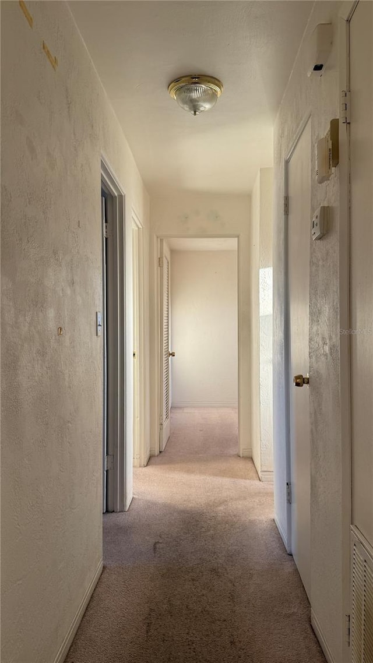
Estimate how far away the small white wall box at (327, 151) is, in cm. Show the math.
Opposite edges: (337, 118), (319, 183)
Actual span ~ 21.1 cm
Span in the image = sqrt((337 - 319)**2 + (183 - 118)**2) = 67 px
Focal length ~ 480 px
Distance from the camera = focal length * actual span / span in the image = 480 * 21.1 / 67 = 151.2 cm
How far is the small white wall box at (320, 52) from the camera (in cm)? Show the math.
Opposite edges: (324, 23), (317, 74)
Actual span ~ 16.9 cm
Span in the image = sqrt((324 - 317)**2 + (74 - 23)**2) = 51 px
Distance from the camera = focal length * actual span / span in the image = 480 * 16.9 / 51 = 159.1 cm
